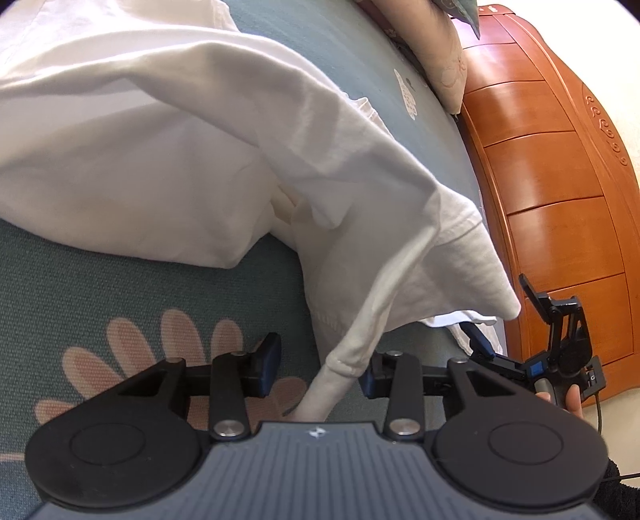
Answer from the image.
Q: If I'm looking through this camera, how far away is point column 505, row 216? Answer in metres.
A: Approximately 0.783 m.
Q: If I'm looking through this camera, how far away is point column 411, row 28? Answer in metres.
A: Approximately 0.526 m.
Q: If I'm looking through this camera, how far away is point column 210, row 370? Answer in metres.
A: Approximately 0.093 m.
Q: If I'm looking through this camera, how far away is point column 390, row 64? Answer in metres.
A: Approximately 0.478 m.
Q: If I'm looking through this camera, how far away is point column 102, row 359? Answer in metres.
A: Approximately 0.087 m.
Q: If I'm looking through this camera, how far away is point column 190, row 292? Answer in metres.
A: Approximately 0.125 m.
